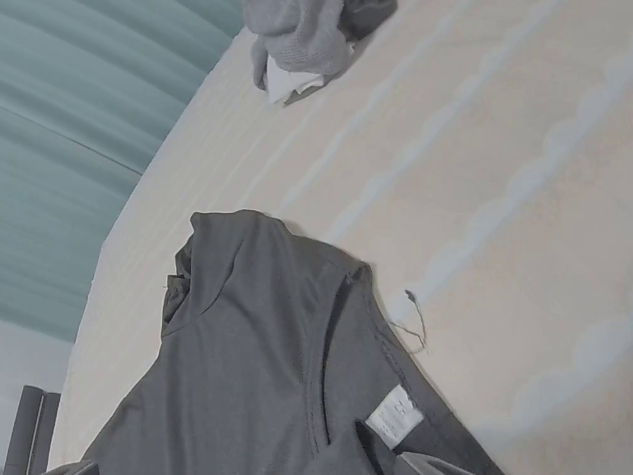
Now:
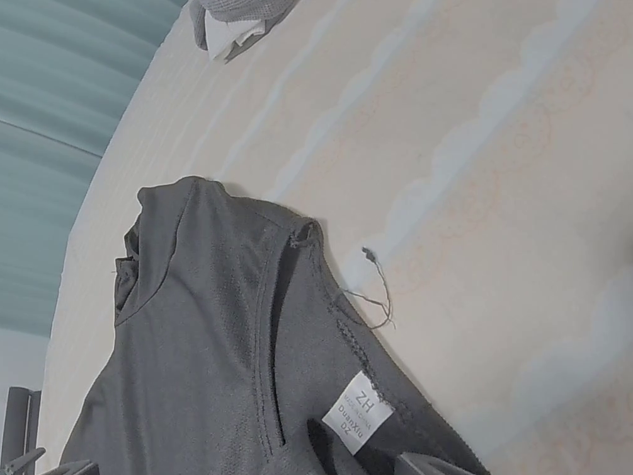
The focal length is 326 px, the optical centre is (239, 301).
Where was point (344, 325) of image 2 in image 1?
[387, 349]
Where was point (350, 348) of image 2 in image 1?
[391, 367]
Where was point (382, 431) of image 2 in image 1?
[414, 432]
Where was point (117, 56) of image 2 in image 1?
[160, 75]
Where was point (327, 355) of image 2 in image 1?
[372, 372]
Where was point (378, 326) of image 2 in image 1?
[415, 352]
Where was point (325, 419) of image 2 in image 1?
[368, 421]
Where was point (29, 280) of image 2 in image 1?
[56, 283]
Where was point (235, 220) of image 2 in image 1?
[297, 256]
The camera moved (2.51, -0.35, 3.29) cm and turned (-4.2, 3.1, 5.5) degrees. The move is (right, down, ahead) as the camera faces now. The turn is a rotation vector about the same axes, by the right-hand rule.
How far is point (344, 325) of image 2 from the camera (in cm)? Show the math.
In image 1: (387, 349)
Lens distortion: too large to triangulate
Depth ≈ 12.6 cm
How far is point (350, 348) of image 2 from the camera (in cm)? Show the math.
In image 1: (391, 367)
Lens distortion: too large to triangulate
Depth ≈ 12.1 cm
